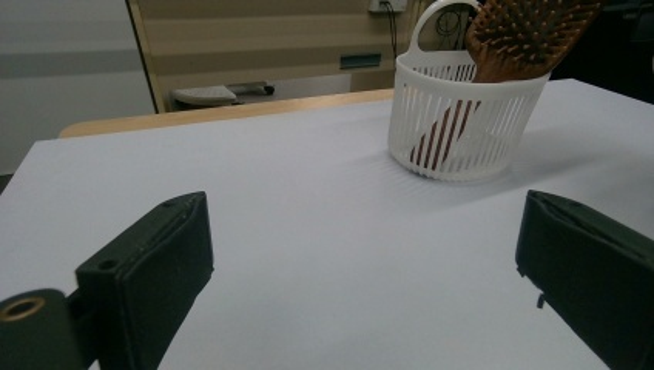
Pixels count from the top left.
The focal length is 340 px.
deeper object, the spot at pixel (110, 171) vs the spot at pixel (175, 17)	the spot at pixel (175, 17)
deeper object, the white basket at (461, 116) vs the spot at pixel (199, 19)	the spot at pixel (199, 19)
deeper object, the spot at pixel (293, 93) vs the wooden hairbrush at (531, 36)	the spot at pixel (293, 93)
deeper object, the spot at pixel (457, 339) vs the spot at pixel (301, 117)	the spot at pixel (301, 117)
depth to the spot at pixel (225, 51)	132.7cm
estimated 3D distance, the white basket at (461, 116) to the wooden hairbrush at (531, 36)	8.8cm
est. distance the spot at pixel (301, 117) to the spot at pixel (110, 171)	21.3cm
